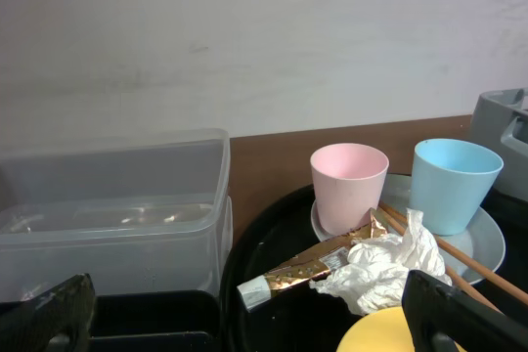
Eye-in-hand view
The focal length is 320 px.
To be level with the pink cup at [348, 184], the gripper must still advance 0.197 m.
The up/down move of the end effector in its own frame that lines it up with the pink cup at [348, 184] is 0.066 m down.
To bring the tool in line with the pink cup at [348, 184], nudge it right.
